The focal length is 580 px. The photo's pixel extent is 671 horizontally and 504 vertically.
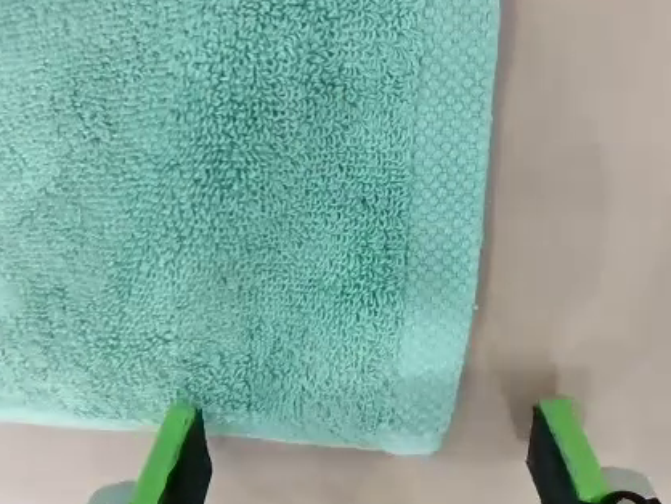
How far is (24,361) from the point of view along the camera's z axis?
151 mm

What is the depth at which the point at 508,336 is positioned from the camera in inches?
5.33

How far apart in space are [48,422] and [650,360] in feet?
0.567

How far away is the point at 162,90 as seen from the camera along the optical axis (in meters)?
0.124

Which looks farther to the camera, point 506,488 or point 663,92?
point 506,488

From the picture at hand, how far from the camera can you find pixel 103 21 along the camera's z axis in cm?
11.9

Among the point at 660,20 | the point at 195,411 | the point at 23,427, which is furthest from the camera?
the point at 23,427

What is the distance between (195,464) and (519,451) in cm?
8.5

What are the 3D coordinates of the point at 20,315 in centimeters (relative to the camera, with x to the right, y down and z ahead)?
(-8.8, 1.7, 14.6)

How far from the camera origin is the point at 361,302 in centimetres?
13.6

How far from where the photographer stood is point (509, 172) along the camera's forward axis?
123 millimetres

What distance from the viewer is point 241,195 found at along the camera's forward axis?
12.9cm

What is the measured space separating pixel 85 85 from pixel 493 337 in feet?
0.373

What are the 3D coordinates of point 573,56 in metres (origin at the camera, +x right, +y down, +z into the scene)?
(0.051, -0.042, 0.113)

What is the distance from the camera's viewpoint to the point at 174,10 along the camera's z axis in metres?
0.117

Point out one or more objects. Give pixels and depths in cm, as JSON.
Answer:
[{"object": "towel", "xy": [161, 134], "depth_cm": 12.7}]

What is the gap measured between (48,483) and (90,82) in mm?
129
